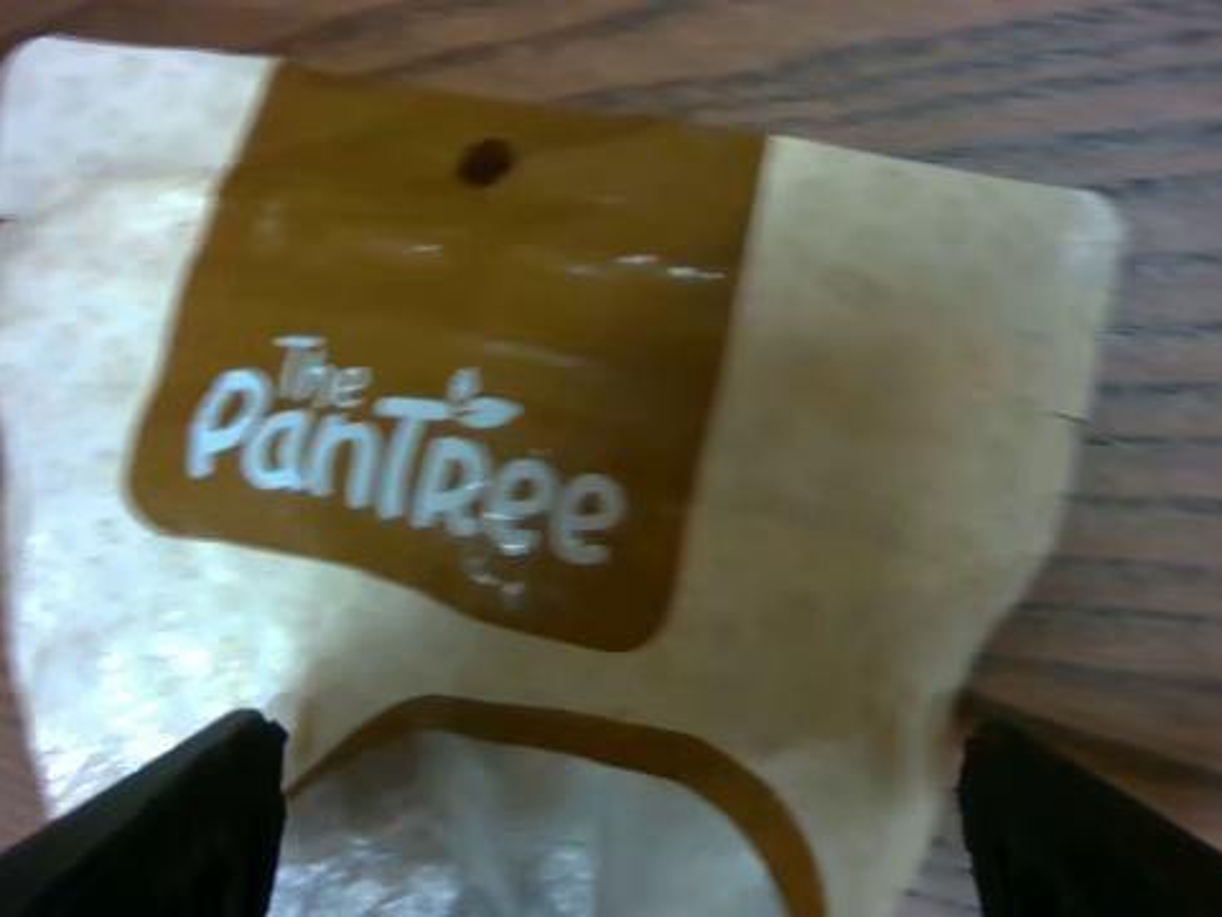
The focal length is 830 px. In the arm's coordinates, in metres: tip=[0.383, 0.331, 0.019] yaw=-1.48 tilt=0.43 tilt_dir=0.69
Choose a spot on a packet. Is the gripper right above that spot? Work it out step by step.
Packet: pixel (535, 416)
Going straight down, the gripper lands at: (644, 746)
Error right in the picture ≈ -0.014 m
Error up in the picture ≈ 0.038 m
Picture right, in the arm's axes = (cos(yaw), sin(yaw)) = (cos(-1.48), sin(-1.48)) = (0.091, -0.996)
Picture up, in the arm's axes = (-sin(yaw), cos(yaw)) = (0.996, 0.091)
Move = error right × picture right + error up × picture up = -0.014 × (0.091, -0.996) + 0.038 × (0.996, 0.091) = (0.037, 0.017) m
Target = tip + move = (0.383, 0.331) + (0.037, 0.017) = (0.420, 0.348) m
Distance to move = √(0.037² + 0.017²) = 0.041 m
Lined up (within 0.02 m)? 0.041 ≥ 0.02, so no
